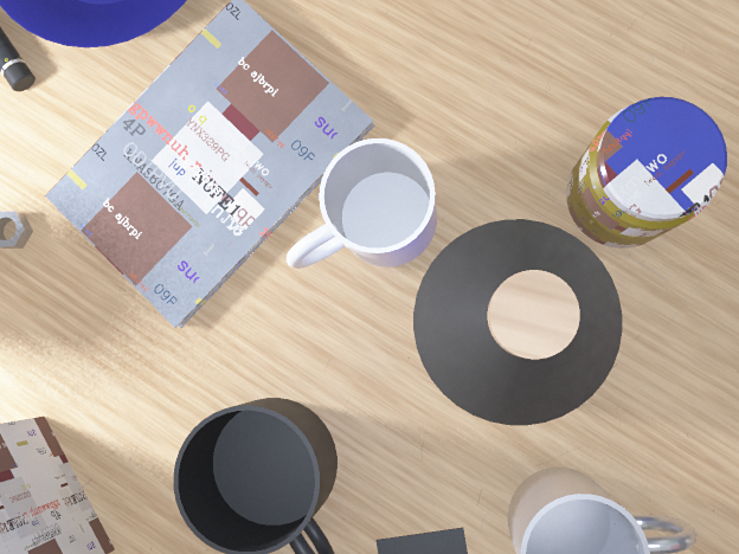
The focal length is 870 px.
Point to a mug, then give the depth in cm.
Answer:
(372, 206), 61.1 cm

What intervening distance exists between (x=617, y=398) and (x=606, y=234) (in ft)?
0.379

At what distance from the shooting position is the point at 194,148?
617 millimetres

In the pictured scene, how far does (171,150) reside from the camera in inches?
24.35

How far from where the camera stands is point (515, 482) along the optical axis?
591 millimetres

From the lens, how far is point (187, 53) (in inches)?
24.54

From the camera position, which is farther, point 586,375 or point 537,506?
point 537,506

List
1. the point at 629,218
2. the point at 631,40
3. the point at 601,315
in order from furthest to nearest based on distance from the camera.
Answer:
the point at 631,40 > the point at 629,218 > the point at 601,315

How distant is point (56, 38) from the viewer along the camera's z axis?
62.5 centimetres

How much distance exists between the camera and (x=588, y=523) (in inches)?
22.86

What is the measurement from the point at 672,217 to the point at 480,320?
0.670ft

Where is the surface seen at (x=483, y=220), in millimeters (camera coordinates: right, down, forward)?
(80, -39, 607)

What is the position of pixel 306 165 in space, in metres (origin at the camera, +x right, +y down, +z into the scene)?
(-0.044, -0.079, 0.609)

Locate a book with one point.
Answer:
(209, 161)

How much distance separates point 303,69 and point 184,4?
109 millimetres

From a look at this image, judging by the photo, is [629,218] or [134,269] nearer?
[629,218]

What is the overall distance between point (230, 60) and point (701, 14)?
33.2 cm

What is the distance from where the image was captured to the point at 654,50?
1.988ft

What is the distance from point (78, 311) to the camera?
24.76 inches
